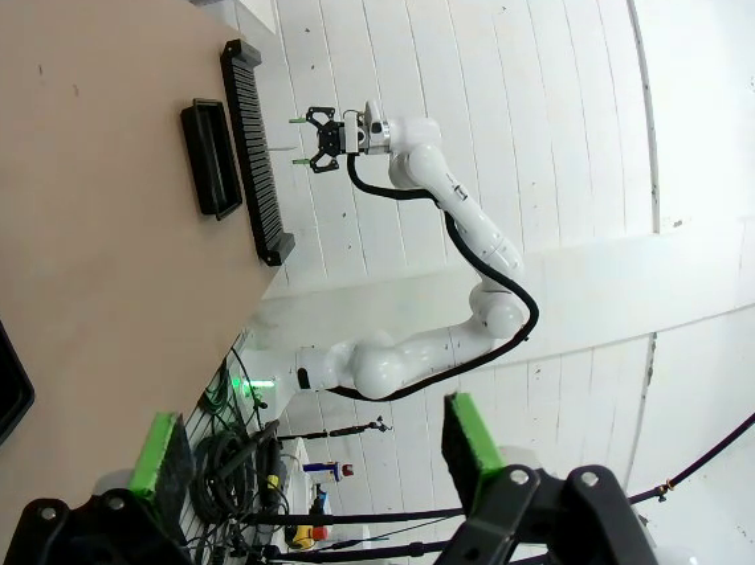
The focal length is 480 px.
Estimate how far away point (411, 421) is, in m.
2.40
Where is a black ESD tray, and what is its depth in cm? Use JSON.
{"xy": [203, 119], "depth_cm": 70.8}
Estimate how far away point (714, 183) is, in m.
1.84
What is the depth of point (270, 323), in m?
2.29
